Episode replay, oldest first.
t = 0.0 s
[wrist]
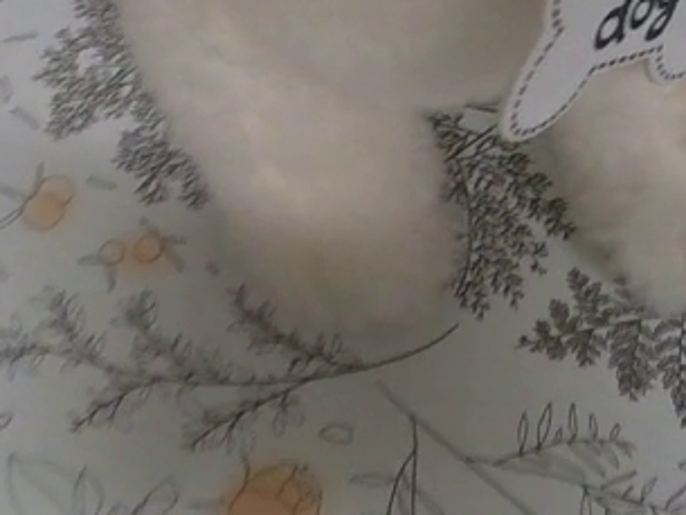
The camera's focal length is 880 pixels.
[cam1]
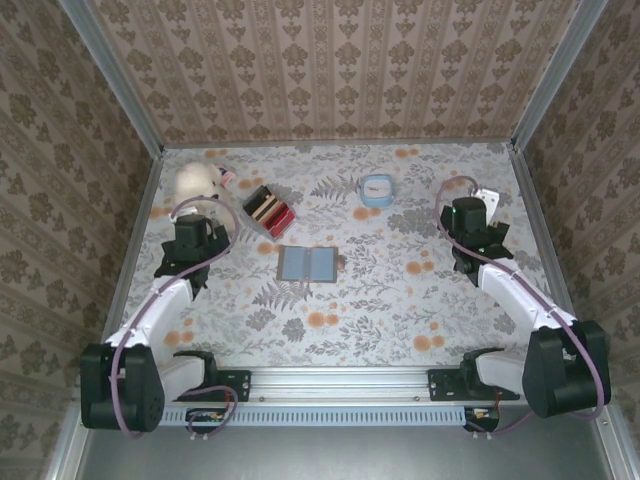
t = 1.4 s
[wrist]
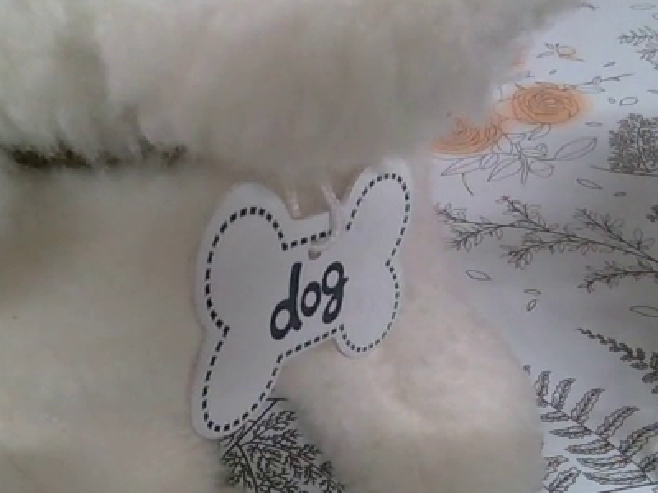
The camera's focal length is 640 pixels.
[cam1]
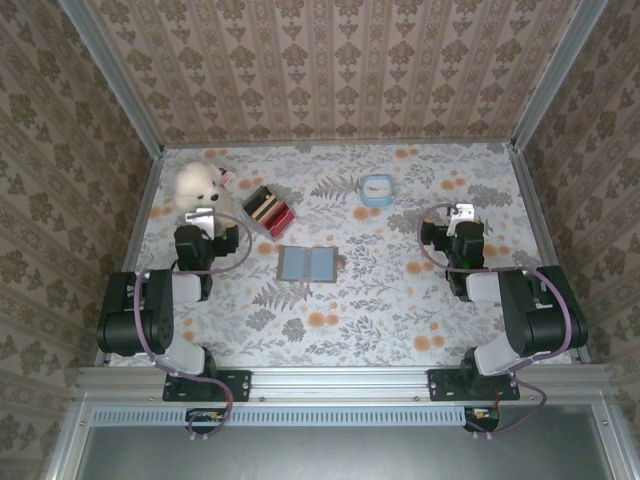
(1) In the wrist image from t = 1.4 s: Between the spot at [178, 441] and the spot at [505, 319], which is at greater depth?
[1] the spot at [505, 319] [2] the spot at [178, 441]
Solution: [1] the spot at [505, 319]
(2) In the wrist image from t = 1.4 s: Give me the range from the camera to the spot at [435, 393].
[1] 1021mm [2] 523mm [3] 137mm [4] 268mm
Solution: [3] 137mm
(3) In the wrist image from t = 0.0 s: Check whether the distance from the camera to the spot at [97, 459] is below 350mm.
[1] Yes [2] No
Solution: [1] Yes
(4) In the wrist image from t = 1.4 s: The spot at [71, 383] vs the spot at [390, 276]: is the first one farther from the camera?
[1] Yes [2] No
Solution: [2] No
